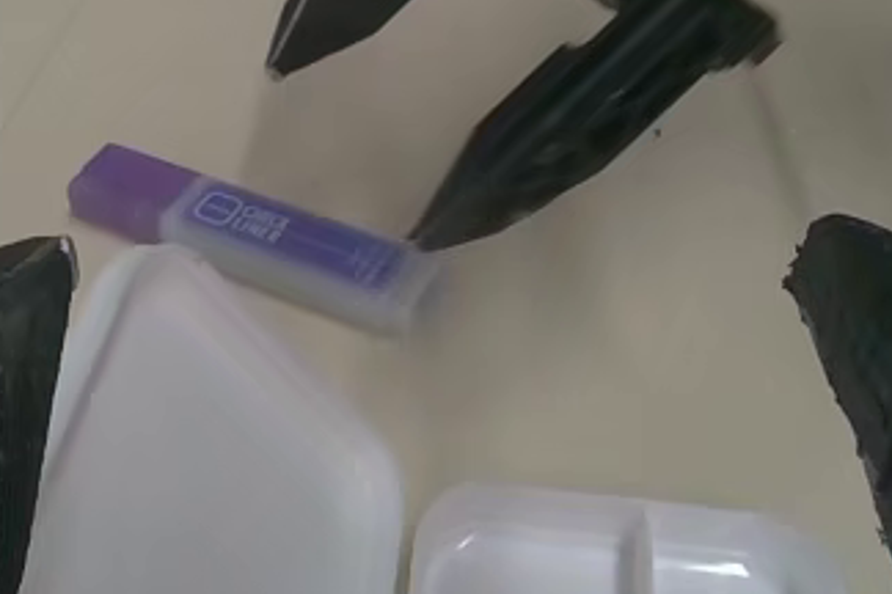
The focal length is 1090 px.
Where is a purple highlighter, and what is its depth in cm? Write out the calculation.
Location: (359, 276)
Edges: (237, 275), (263, 200)
Size in the image = √((263 − 237)² + (275 − 200)²) = 79 px
Physical size ≈ 2.2 cm
Distance = focal length × physical size / size in the image = 1090 × 2.2 / 79 = 30.4 cm
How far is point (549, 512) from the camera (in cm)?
24.6
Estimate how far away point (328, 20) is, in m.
0.278
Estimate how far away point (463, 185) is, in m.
0.211
